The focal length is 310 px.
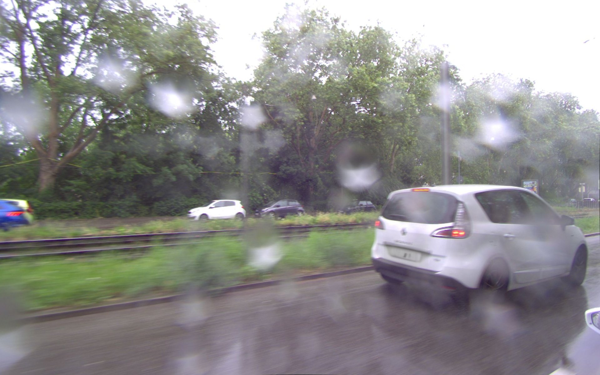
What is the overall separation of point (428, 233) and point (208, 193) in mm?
25024

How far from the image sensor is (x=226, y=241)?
556 cm

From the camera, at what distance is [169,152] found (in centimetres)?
2300

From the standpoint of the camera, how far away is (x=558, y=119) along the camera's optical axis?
53.1 metres

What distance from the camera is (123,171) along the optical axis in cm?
2047

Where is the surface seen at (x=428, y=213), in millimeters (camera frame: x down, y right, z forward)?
(279, 1567, 3824)

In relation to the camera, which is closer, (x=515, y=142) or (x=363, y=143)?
(x=363, y=143)

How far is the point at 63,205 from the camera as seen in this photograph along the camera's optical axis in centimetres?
2034

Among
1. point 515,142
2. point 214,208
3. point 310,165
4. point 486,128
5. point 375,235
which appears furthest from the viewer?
point 486,128

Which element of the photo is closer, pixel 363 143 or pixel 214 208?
pixel 214 208

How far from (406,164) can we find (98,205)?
35392 millimetres

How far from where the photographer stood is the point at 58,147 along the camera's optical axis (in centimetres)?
2505

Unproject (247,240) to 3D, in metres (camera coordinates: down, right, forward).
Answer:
(0.95, -1.05, 5.97)

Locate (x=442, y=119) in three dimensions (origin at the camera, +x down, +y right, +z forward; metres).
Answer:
(-2.08, 4.30, 9.44)

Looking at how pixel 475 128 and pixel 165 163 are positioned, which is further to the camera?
pixel 475 128

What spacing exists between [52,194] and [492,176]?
194 ft

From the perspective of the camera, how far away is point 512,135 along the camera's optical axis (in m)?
48.8

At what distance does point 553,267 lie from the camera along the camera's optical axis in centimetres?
484

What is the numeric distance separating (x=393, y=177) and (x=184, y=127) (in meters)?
25.4

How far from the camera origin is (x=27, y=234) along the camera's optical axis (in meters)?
9.96

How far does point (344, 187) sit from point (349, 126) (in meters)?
11.9

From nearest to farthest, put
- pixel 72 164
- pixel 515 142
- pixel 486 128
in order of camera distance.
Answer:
pixel 72 164 → pixel 515 142 → pixel 486 128

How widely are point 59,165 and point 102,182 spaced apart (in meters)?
2.75
